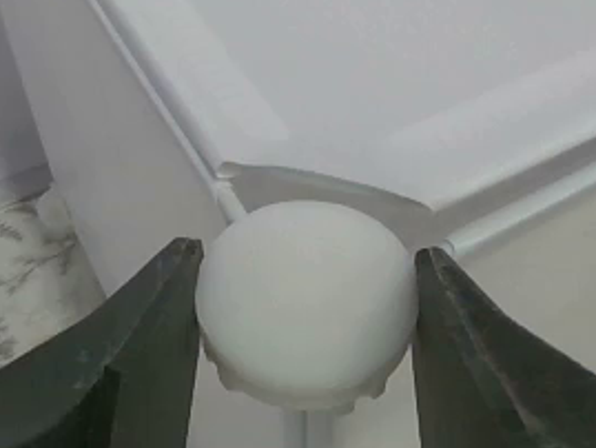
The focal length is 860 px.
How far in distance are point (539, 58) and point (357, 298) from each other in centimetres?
7.1

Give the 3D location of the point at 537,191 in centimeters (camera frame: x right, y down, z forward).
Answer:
(4.6, -0.6, 16.3)

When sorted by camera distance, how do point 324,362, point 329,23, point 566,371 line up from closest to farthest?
point 566,371 < point 324,362 < point 329,23

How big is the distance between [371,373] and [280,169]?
1.74 inches

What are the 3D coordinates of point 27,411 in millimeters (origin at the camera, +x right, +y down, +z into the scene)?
(-25, 17, 81)

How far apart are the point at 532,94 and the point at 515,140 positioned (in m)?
0.01

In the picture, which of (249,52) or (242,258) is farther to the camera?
(249,52)

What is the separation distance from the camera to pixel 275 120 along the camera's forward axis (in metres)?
0.16

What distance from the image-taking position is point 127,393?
89 millimetres

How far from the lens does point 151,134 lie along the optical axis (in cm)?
18.7

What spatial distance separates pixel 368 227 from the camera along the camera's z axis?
0.14 m

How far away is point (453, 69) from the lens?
169mm

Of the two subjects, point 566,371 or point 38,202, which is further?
point 38,202

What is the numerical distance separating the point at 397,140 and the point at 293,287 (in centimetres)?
3.9

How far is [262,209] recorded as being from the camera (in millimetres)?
145

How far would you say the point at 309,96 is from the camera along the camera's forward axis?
0.542 ft

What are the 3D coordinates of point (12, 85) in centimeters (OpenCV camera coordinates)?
(-17.5, -8.5, 52.8)

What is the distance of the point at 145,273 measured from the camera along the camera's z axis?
0.13 metres

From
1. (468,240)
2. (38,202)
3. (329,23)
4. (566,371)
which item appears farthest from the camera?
(38,202)

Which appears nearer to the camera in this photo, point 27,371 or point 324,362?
point 27,371

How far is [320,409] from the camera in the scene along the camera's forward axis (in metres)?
0.13
